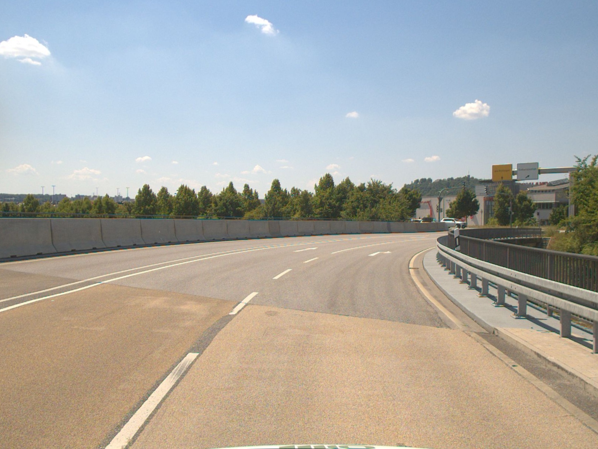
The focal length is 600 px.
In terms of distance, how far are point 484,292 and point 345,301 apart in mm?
2855

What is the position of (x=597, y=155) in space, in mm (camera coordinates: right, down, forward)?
(29935, -6619, 60738)

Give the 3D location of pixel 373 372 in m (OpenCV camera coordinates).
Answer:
(0.78, 1.48, 6.38)

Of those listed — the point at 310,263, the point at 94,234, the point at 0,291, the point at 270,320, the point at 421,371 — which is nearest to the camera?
the point at 421,371

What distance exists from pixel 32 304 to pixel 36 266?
7.33 metres

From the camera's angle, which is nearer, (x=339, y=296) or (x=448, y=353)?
(x=448, y=353)

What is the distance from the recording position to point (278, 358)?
6.82 m

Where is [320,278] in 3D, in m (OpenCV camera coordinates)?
(0.57, 1.39, 16.40)

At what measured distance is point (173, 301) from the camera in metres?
11.1

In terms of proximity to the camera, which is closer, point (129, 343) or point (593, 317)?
point (593, 317)

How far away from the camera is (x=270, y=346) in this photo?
7564mm

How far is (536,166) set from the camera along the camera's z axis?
74.4m

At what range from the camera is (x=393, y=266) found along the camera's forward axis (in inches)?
844

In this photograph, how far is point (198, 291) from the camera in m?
12.5

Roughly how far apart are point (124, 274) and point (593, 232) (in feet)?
170

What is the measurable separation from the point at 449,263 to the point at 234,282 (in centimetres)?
748

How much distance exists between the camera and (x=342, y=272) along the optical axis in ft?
60.6

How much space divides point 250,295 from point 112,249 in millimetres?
13689

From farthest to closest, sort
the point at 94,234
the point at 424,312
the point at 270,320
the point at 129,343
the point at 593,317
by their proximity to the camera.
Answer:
the point at 94,234 > the point at 424,312 > the point at 270,320 > the point at 129,343 > the point at 593,317

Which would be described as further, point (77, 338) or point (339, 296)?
point (339, 296)

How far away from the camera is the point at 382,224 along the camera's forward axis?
2628 inches

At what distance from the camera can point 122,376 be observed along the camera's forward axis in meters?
5.96

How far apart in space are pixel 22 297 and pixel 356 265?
41.0ft
